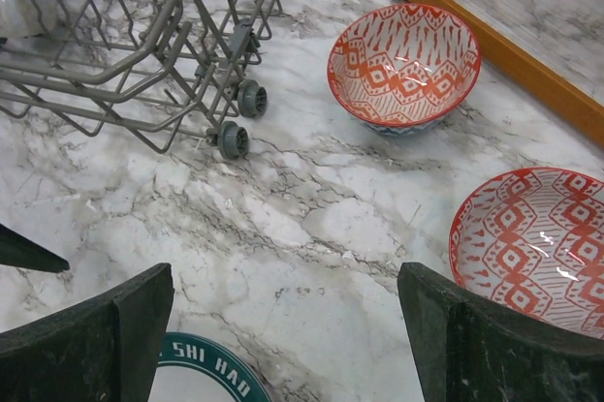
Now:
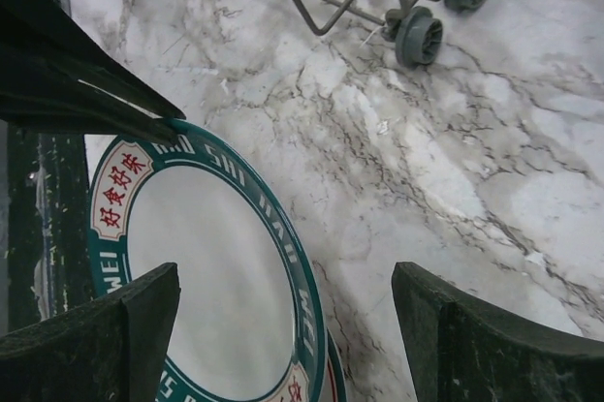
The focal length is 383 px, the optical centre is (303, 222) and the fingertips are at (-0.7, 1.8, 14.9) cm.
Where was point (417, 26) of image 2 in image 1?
[229, 134]
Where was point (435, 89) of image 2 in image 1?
[255, 169]
